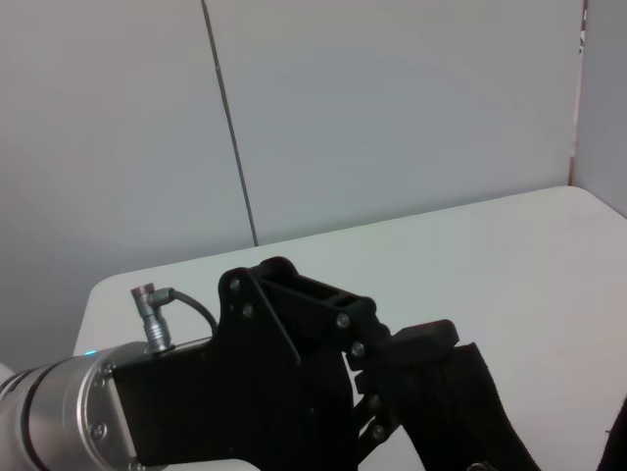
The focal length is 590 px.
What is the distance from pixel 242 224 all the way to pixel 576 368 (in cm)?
38.0

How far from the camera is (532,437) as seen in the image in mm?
411

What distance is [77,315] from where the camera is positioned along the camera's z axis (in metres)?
0.712

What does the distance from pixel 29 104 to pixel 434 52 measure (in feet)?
1.350

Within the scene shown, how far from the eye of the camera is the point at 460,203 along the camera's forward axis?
2.360 feet

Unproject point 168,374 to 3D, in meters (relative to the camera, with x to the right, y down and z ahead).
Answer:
(-0.043, 0.039, 0.169)

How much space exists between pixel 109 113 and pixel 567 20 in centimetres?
48.6

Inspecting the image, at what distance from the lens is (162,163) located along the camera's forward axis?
2.077ft

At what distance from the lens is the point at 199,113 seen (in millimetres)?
613

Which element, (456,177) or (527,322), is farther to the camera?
(456,177)

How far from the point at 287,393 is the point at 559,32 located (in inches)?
23.92

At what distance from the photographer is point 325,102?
24.81 inches

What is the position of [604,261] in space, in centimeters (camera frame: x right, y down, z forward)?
(27.4, 2.3, 57.6)

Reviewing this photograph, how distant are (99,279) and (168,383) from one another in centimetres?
56.1

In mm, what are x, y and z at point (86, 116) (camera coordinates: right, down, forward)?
(-234, -121, 600)

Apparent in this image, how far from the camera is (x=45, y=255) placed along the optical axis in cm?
66.9

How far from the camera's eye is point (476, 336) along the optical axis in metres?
0.505

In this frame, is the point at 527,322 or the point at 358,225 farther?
the point at 358,225

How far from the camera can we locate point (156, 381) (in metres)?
0.171

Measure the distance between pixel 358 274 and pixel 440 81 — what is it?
0.227m
